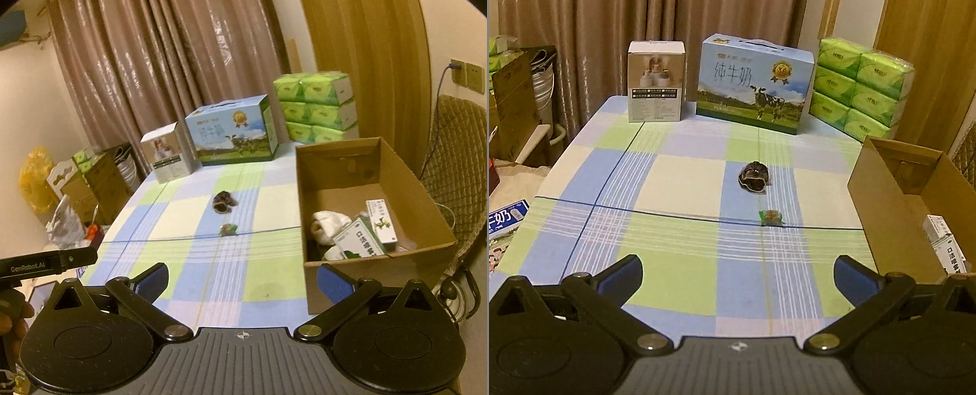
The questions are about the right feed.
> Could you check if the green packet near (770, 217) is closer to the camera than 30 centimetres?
No
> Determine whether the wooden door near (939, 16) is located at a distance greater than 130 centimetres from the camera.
No
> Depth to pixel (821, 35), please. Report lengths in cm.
101.4 centimetres
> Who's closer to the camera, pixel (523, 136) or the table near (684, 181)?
The table near (684, 181)
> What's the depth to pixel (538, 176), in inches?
34.3 inches
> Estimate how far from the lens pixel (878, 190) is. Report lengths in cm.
45.2 centimetres
